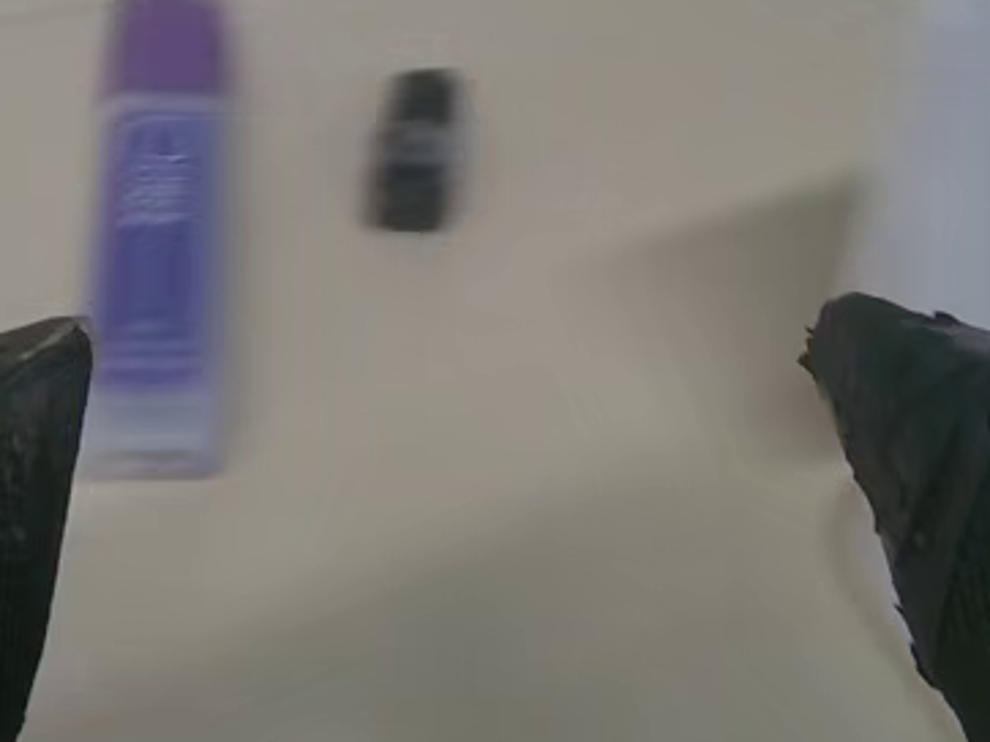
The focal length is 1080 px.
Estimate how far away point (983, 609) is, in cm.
7.5
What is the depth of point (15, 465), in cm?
8.0
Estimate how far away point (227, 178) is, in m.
0.22
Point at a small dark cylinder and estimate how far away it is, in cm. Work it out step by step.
Location: (421, 145)
Opposite edges: (373, 148), (457, 152)
Size in pixels = √((457 - 373)² + (152 - 148)²) = 84 px
Physical size ≈ 1.7 cm
Depth = focal length × physical size / size in pixels = 1080 × 1.7 / 84 = 21.9 cm
